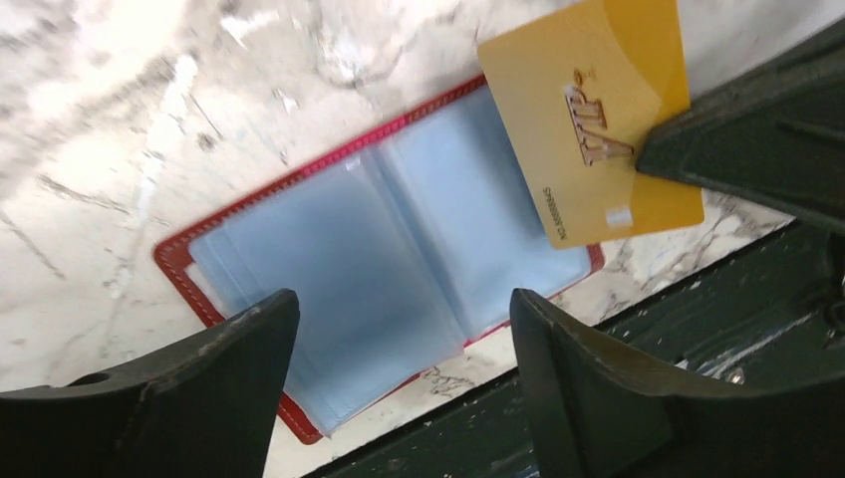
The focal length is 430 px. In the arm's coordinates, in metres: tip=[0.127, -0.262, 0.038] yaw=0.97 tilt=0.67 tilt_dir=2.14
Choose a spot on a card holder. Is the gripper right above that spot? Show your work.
Card holder: pixel (395, 229)
Going straight down, the gripper lands at: (390, 277)
Error right in the picture: about 0.002 m
Error up in the picture: about 0.018 m
Picture right, in the arm's axes = (cos(yaw), sin(yaw)) = (cos(0.97), sin(0.97)) = (0.565, 0.825)
Picture up, in the arm's axes = (-sin(yaw), cos(yaw)) = (-0.825, 0.565)
Move = error right * picture right + error up * picture up = 0.002 * (0.565, 0.825) + 0.018 * (-0.825, 0.565) = (-0.014, 0.012) m
Goal = tip + move = (0.127, -0.262) + (-0.014, 0.012) = (0.113, -0.250) m
Length of the move = sqrt((-0.014)^2 + 0.012^2) = 0.018 m
Lined up (within 0.02 m)? 0.018 < 0.02, so yes
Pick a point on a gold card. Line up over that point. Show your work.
Gold card: pixel (585, 72)
Going straight down, the gripper lands at: (390, 277)
Error right in the picture: about 0.053 m
Error up in the picture: about 0.074 m
Picture right, in the arm's axes = (cos(yaw), sin(yaw)) = (cos(0.97), sin(0.97)) = (0.565, 0.825)
Picture up, in the arm's axes = (-sin(yaw), cos(yaw)) = (-0.825, 0.565)
Move = error right * picture right + error up * picture up = 0.053 * (0.565, 0.825) + 0.074 * (-0.825, 0.565) = (-0.031, 0.086) m
Goal = tip + move = (0.127, -0.262) + (-0.031, 0.086) = (0.096, -0.176) m
Length of the move = sqrt((-0.031)^2 + 0.086^2) = 0.091 m
Lined up to begin with (within 0.02 m)? 0.091 >= 0.02, so no
